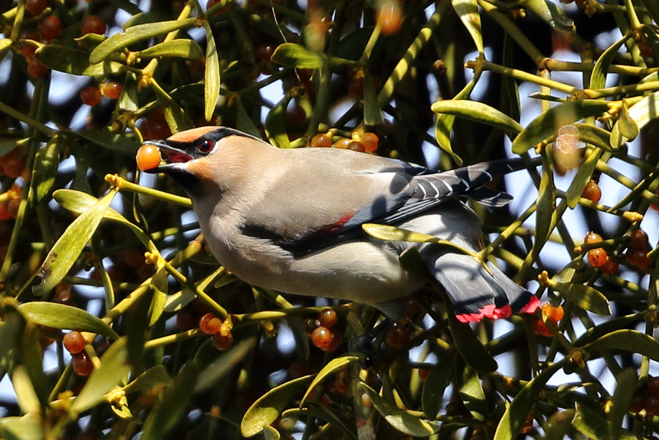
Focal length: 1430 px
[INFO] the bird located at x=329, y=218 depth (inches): 23.6
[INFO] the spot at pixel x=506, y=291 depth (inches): 21.5
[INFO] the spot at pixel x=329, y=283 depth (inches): 22.8
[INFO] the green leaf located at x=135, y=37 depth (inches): 20.6
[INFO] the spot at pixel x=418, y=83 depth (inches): 24.8
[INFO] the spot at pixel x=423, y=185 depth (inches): 23.1
